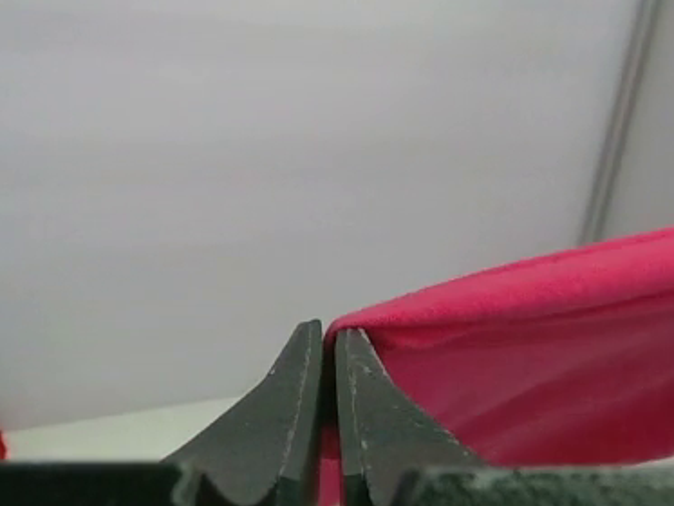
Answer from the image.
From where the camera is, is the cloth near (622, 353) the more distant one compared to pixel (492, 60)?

No

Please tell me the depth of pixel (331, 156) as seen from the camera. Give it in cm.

101.3 cm

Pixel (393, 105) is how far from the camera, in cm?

102.1 cm

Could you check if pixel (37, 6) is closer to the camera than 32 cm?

No

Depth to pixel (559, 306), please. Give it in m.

0.145 m

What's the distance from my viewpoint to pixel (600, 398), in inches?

7.1 in

